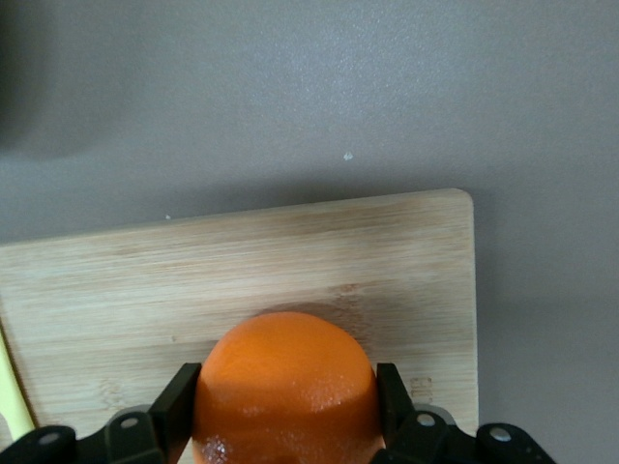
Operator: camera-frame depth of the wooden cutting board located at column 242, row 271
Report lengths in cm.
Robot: 16.5 cm.
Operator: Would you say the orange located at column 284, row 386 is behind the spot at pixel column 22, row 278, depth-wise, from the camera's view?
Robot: Nope.
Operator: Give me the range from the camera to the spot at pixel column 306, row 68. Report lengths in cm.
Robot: 15.6 cm.
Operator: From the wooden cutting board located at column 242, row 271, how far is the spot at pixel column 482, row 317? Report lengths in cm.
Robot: 11.5 cm.
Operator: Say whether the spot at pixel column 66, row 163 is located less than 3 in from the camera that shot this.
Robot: Nope.
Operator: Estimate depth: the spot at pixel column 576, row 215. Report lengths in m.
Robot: 0.164 m.
